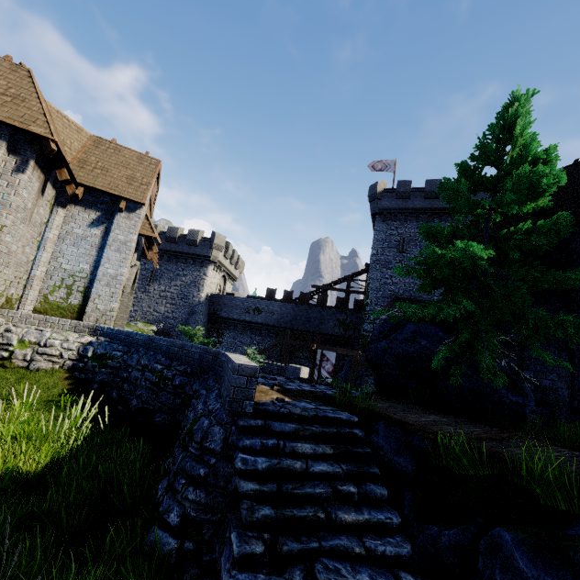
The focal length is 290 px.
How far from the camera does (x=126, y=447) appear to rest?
6.36 metres

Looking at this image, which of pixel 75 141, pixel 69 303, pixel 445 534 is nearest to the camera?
pixel 445 534

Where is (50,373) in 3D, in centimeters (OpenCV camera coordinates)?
(-744, 259, 912)

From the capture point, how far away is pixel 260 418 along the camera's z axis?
482cm

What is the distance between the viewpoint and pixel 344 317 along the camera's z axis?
3020 centimetres

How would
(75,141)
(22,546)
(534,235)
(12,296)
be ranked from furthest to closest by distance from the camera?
(75,141) → (12,296) → (534,235) → (22,546)

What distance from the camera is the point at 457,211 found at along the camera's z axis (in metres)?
8.55

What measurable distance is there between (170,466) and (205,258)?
30230 millimetres

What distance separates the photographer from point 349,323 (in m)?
30.0

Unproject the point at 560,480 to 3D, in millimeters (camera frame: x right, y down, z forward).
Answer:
(3275, 2312, 3545)

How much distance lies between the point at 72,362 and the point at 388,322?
10.5m

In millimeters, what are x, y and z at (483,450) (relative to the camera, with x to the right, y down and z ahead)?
(2837, 2357, 4300)

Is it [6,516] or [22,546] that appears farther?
[6,516]

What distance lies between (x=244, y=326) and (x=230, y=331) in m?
1.90

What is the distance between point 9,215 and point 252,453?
10.1m

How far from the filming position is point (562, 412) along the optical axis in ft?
26.0

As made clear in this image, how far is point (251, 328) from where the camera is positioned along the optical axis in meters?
32.5

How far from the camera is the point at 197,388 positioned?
7270 mm

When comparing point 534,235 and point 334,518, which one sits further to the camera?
point 534,235

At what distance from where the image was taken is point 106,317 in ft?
39.2

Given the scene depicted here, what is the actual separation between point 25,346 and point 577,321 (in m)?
14.5

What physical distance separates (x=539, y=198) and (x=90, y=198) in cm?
1555
